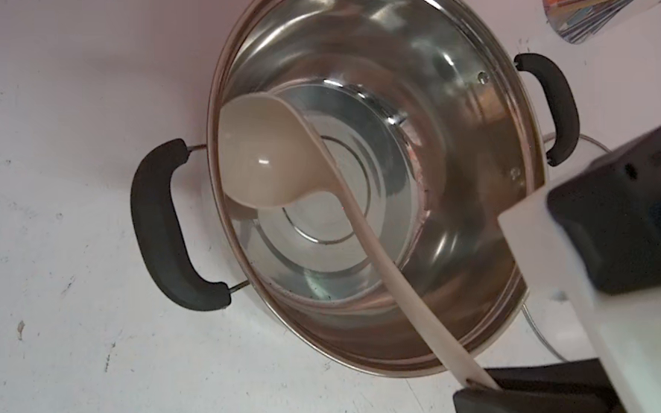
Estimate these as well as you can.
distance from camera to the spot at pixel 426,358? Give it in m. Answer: 0.314
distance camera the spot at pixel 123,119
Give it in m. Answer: 0.361
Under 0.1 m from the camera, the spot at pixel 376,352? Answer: no
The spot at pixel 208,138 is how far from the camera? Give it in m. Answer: 0.267
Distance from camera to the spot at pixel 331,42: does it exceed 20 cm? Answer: yes
